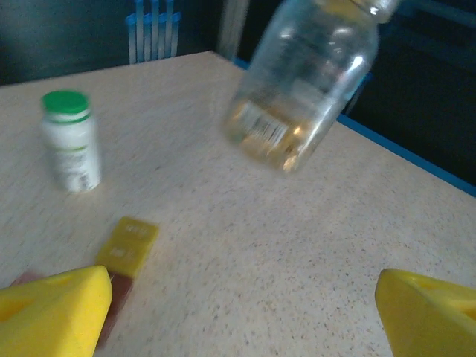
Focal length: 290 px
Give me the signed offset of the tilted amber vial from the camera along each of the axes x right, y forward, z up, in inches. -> 1.2, 5.0, 1.5
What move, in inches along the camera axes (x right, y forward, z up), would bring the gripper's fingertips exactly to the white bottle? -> -6.5, 7.4, 2.7
